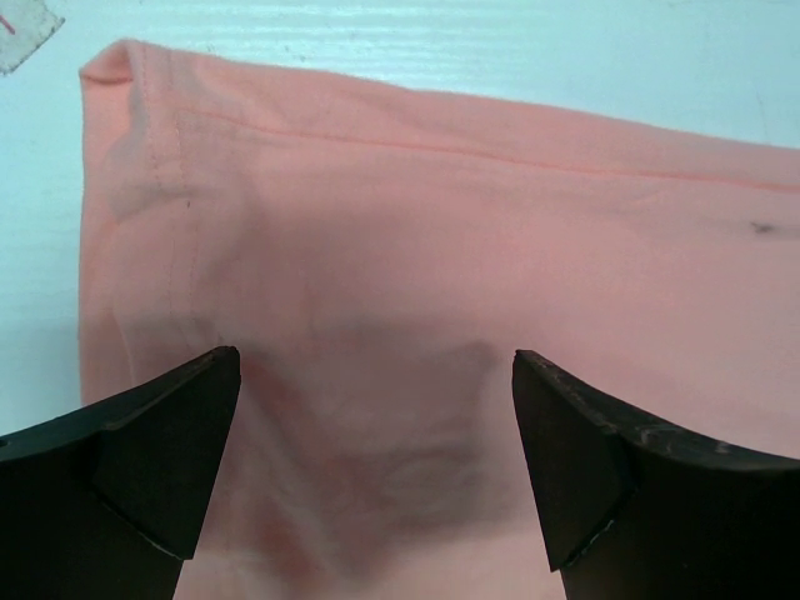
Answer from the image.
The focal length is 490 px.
distance from camera to the fabric at (x=379, y=238): 16.0 cm
